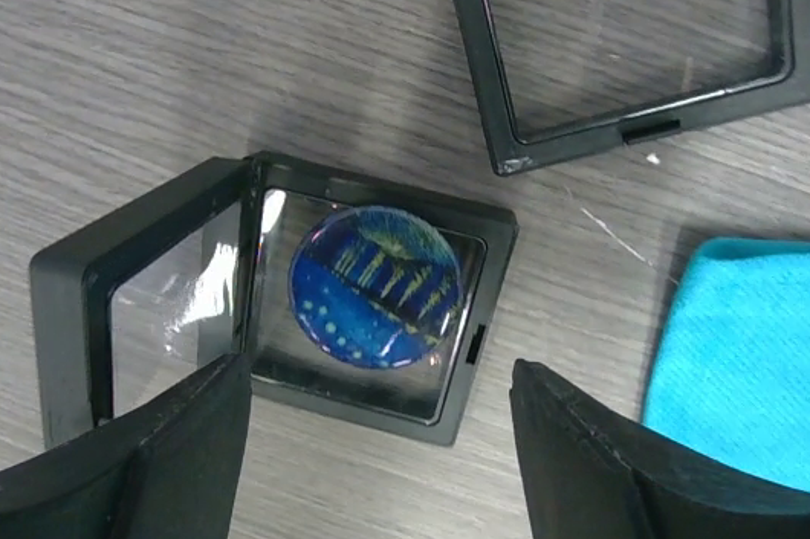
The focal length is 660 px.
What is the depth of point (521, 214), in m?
0.165
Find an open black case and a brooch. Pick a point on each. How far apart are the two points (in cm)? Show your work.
Open black case: pixel (68, 355), depth ≈ 10.5 cm
Brooch: pixel (376, 287), depth ≈ 16.1 cm
Gap across the image ≈ 5.0 cm
Depth gap = 16.1 - 10.5 = 5.6 cm
Total distance = √(gap across the image² + depth gap²) = √(5.0² + 5.6²) = 7.5 cm
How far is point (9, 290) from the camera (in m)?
0.202
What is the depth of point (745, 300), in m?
0.155
